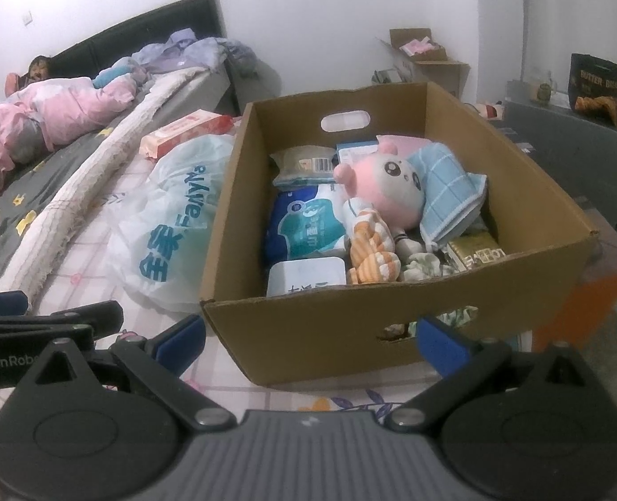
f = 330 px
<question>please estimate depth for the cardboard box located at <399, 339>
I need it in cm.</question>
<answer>23.3 cm</answer>
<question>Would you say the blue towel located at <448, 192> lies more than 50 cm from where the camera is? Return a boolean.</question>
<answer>False</answer>
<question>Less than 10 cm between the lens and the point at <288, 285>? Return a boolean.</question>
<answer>False</answer>
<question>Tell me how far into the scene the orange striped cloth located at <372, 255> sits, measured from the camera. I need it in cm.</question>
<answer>28.0 cm</answer>
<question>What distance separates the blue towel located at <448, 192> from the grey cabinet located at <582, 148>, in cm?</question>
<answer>92.5 cm</answer>
